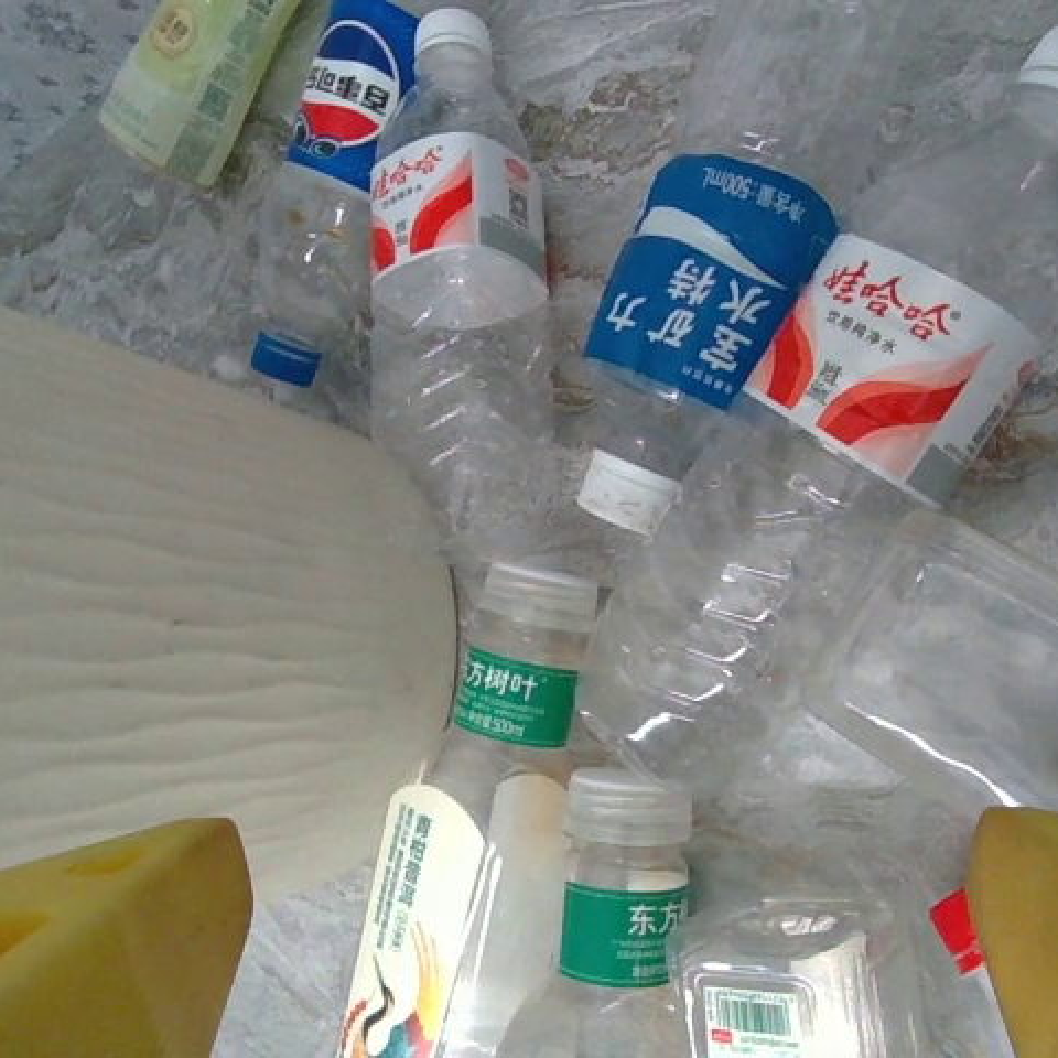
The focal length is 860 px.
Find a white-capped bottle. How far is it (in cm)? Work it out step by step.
Position in the image: (909, 347)
Opposite edges: (780, 335), (975, 457)
Size in the image = √((975 - 780)² + (457 - 335)²) = 230 px
True size ≈ 6.0 cm
Distance from the camera = focal length × true size / size in the image = 860 × 6.0 / 230 = 22.4 cm
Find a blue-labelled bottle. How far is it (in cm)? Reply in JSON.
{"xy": [790, 82], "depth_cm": 30.3}
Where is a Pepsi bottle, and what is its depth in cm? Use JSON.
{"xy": [316, 219], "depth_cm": 38.4}
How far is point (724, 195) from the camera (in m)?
0.25
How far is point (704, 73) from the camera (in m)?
0.30
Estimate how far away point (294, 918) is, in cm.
40.1
